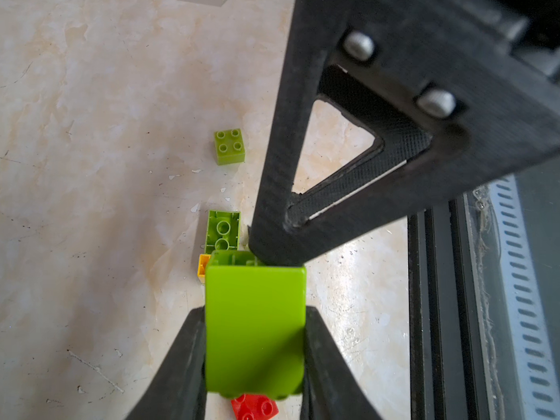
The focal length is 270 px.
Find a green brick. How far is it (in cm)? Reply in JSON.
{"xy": [224, 221], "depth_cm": 26.1}
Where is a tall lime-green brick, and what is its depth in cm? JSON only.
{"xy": [229, 142], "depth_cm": 29.9}
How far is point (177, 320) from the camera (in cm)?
24.2
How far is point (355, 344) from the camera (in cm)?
24.8
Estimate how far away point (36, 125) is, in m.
0.307
